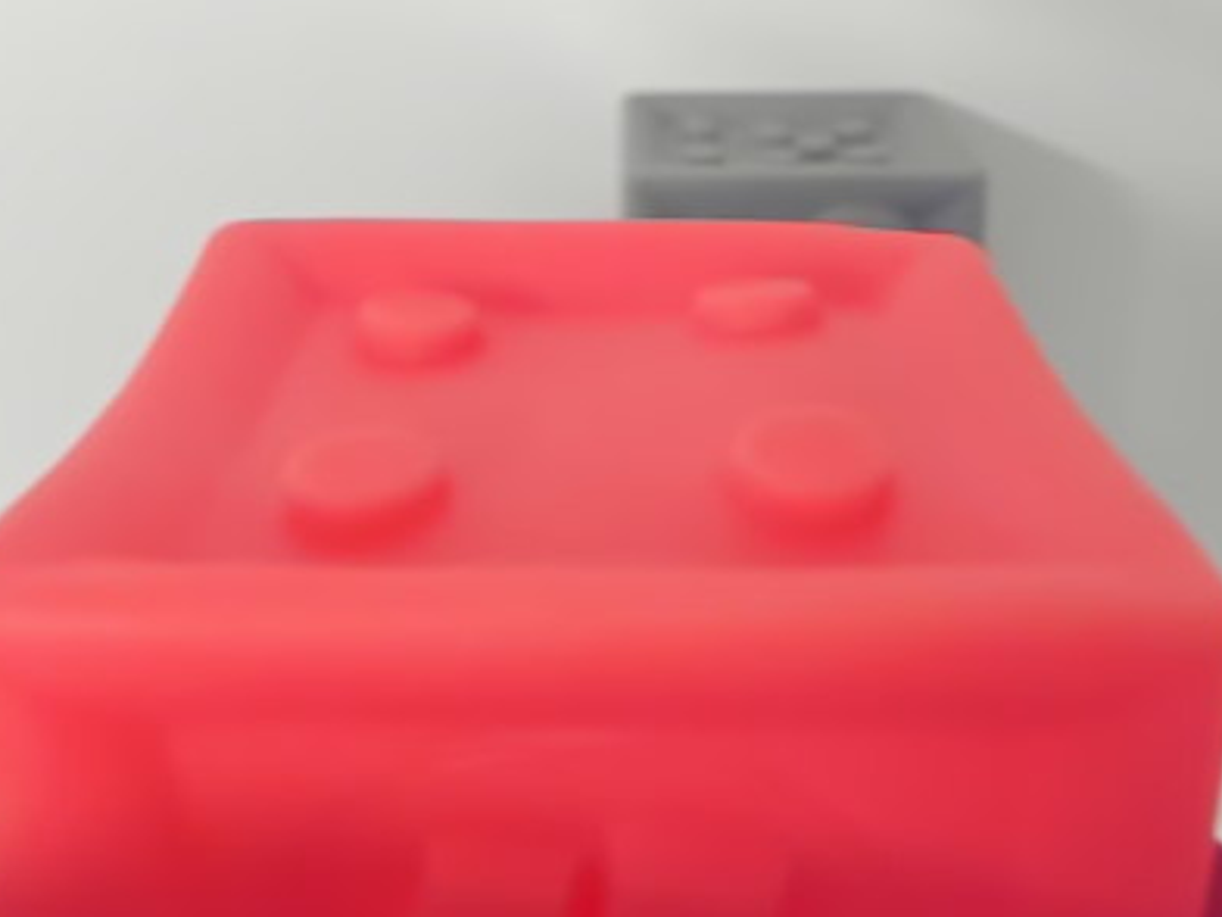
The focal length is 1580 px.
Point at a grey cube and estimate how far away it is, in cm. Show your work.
Pixel: (877, 160)
Opposite edges: (625, 144), (980, 167)
Size in the image = √((980 - 625)² + (167 - 144)²) = 356 px
Physical size ≈ 5.5 cm
Depth = focal length · physical size / size in the image = 1580 · 5.5 / 356 = 24.4 cm
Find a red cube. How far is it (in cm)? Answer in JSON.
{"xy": [512, 597], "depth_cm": 6.7}
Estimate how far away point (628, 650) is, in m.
0.066
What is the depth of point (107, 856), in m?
0.071
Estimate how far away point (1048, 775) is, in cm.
7.0
